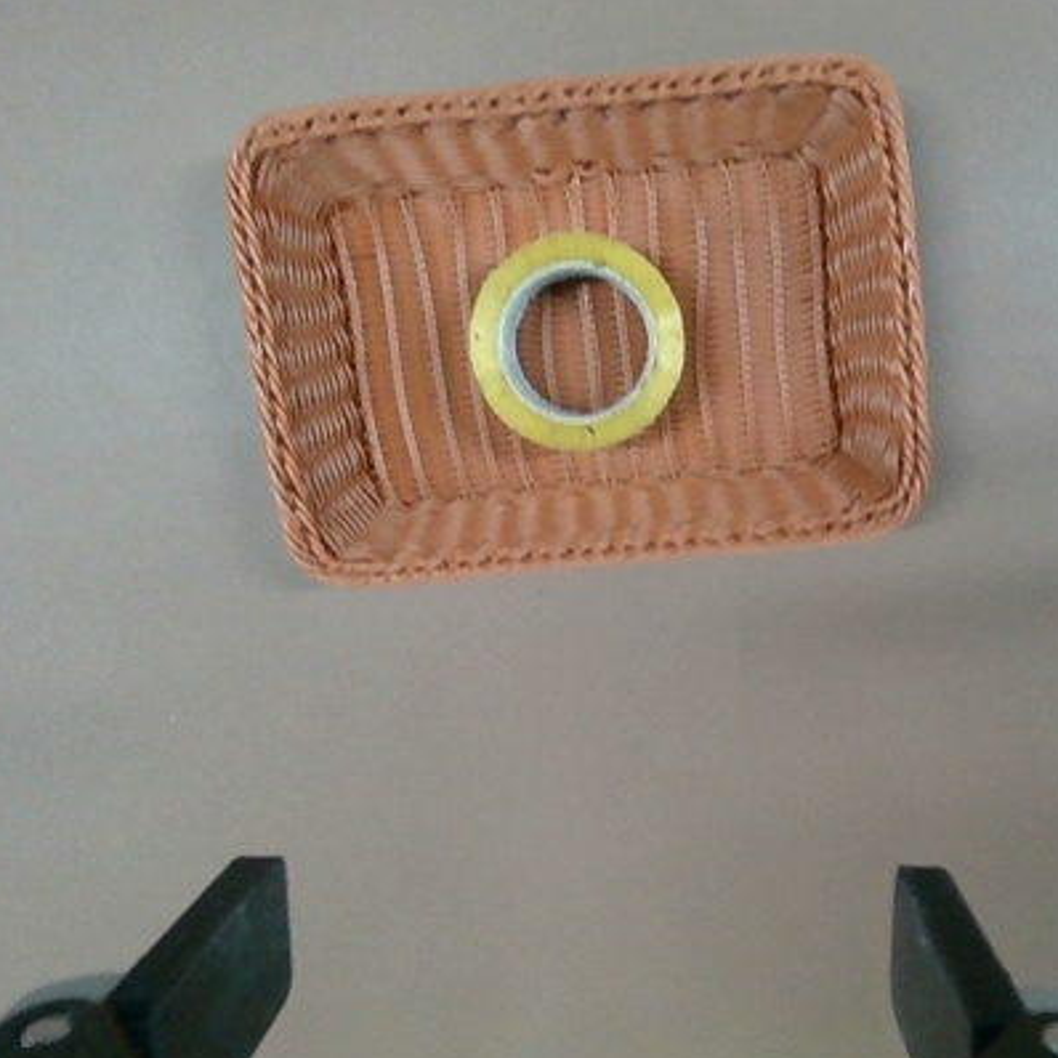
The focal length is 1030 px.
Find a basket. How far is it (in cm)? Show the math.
Pixel: (862, 283)
Edge pixels: (251, 355), (921, 289)
Apparent span = √((921 - 251)² + (355 - 289)²) = 673 px
True span ≈ 34.6 cm
Depth = focal length · true span / apparent span = 1030 · 34.6 / 673 = 53.0 cm
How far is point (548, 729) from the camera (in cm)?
62.5
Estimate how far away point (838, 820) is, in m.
0.64
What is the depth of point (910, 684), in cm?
62.2
